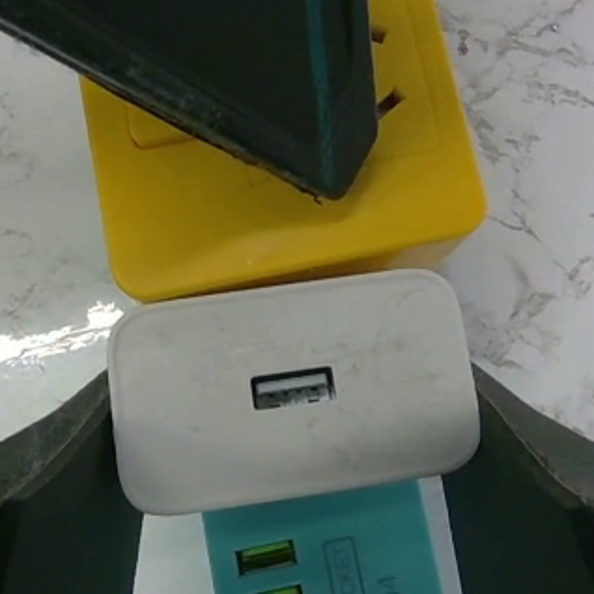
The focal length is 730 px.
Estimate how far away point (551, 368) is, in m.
0.201
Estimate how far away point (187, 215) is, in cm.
11.0
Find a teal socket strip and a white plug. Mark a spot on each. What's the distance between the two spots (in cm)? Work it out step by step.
Teal socket strip: at (329, 591), depth ≈ 15.5 cm
White plug: at (266, 395), depth ≈ 11.0 cm
Offset across the image ≈ 5.1 cm
Depth offset = 15.5 - 11.0 = 4.5 cm
Distance = sqrt(offset across the image^2 + depth offset^2) = sqrt(5.1^2 + 4.5^2) = 6.8 cm
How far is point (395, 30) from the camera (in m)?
0.118
